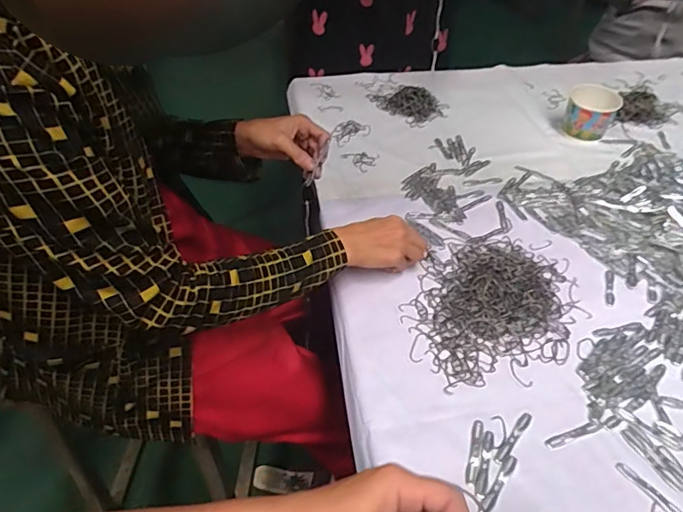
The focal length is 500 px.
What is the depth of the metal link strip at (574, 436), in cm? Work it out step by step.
Endpoints: (546, 446), (601, 423)
Actual size ~ 6.2 cm
Size in pixels = sqrt((601 - 546)**2 + (446 - 423)**2) = 60 px
Distance from the camera = focal length * actual size / size in pixels = 500 * 6.2 / 60 = 51.7 cm
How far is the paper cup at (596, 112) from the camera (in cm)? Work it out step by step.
Endpoints: (566, 106), (622, 106)
Actual size ~ 10.6 cm
Size in pixels = 622 - 566 = 56 px
Distance from the camera = focal length * actual size / size in pixels = 500 * 10.6 / 56 = 94.6 cm
